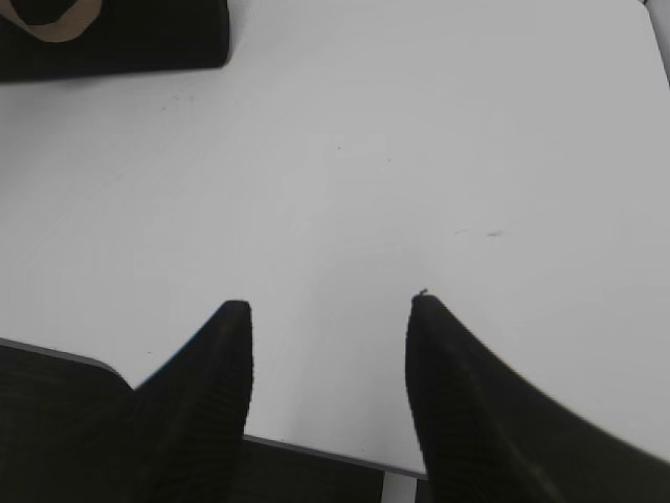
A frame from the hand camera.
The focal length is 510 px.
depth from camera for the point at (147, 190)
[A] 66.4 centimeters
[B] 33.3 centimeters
B
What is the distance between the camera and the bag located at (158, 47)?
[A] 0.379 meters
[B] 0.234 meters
A
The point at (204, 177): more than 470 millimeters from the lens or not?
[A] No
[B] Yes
A
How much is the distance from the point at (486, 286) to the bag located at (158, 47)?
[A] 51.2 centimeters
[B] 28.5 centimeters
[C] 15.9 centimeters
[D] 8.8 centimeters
B
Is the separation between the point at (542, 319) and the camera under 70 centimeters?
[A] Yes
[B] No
A
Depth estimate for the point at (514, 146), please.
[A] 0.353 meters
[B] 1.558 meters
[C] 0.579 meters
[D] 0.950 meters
A
